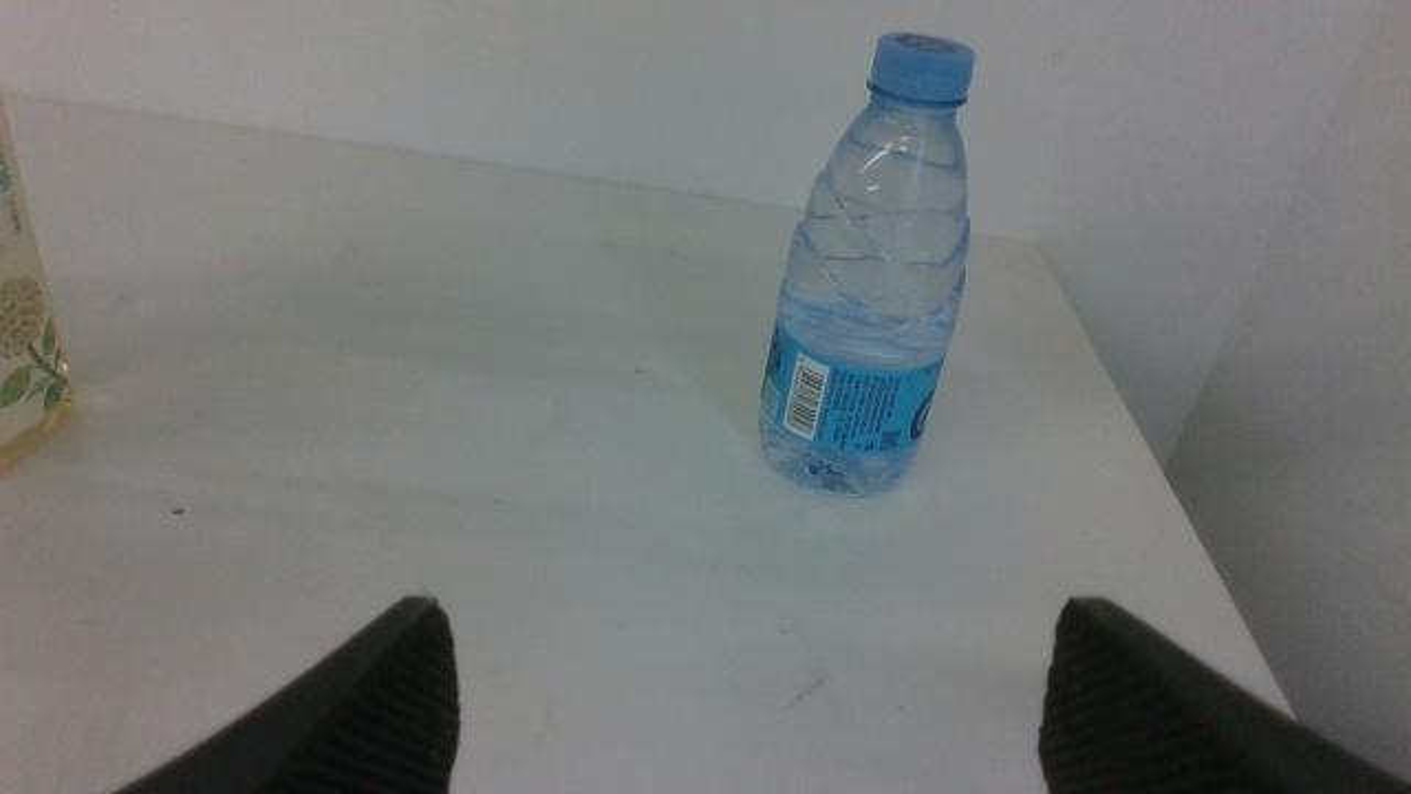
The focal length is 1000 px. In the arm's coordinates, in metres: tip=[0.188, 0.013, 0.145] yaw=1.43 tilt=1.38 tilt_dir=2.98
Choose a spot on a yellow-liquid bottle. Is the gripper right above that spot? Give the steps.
Yellow-liquid bottle: at (36, 389)
Where the gripper would land: below the picture
Offset right in the picture ≈ -0.227 m
Offset up in the picture ≈ 0.212 m
Picture right, in the arm's axes = (cos(yaw), sin(yaw)) = (cos(1.43), sin(1.43)) = (0.140, 0.990)
Picture up, in the arm's axes = (-sin(yaw), cos(yaw)) = (-0.990, 0.140)
Move = offset right * picture right + offset up * picture up = -0.227 * (0.140, 0.990) + 0.212 * (-0.990, 0.140) = (-0.242, -0.195) m
Target = tip + move = (0.188, 0.013) + (-0.242, -0.195) = (-0.054, -0.182) m
Distance to move = sqrt((-0.242)^2 + (-0.195)^2) = 0.311 m
Lined up (within 0.02 m)? 0.311 >= 0.02, so no
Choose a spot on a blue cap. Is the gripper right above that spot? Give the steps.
Blue cap: at (922, 65)
Where the gripper would land: below the picture
Offset right in the picture ≈ 0.055 m
Offset up in the picture ≈ 0.229 m
Picture right, in the arm's axes = (cos(yaw), sin(yaw)) = (cos(1.43), sin(1.43)) = (0.140, 0.990)
Picture up, in the arm's axes = (-sin(yaw), cos(yaw)) = (-0.990, 0.140)
Move = offset right * picture right + offset up * picture up = 0.055 * (0.140, 0.990) + 0.229 * (-0.990, 0.140) = (-0.219, 0.087) m
Target = tip + move = (0.188, 0.013) + (-0.219, 0.087) = (-0.031, 0.100) m
Distance to move = sqrt((-0.219)^2 + 0.087^2) = 0.236 m
Lined up (within 0.02 m)? 0.236 >= 0.02, so no
